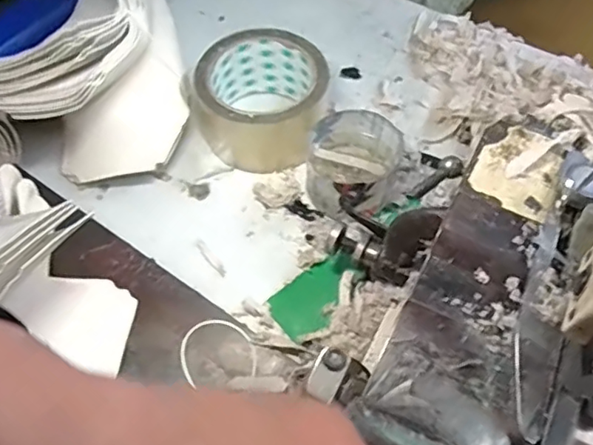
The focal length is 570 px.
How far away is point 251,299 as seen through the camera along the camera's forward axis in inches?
15.69

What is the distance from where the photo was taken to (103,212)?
44.1cm

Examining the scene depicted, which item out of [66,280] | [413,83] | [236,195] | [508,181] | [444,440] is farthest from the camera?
[413,83]

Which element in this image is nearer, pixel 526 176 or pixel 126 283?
pixel 526 176

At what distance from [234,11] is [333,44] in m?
0.109

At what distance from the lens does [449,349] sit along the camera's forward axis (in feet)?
0.776

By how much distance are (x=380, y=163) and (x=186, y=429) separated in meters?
0.320

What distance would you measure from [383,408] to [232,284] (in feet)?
0.658

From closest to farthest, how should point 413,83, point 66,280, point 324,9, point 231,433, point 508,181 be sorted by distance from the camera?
point 231,433 < point 508,181 < point 66,280 < point 413,83 < point 324,9

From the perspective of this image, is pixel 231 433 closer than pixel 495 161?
Yes

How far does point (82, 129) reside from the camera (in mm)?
445

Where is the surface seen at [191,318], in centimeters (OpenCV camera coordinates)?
(-7.2, 6.5, 39.4)

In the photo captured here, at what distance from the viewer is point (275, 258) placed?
0.419 meters

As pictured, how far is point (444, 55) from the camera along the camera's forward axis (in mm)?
516

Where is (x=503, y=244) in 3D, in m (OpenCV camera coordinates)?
(0.097, 0.010, 0.264)

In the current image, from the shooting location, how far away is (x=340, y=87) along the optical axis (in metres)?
0.499

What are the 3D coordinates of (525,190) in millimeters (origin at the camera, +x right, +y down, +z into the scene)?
(113, -16, 280)

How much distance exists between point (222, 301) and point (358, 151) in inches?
6.32

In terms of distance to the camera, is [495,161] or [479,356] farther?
[495,161]

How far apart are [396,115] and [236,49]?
14.5 centimetres

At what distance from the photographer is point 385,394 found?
0.748 feet

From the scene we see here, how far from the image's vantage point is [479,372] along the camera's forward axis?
23.1 centimetres

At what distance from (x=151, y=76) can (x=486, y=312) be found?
304 mm
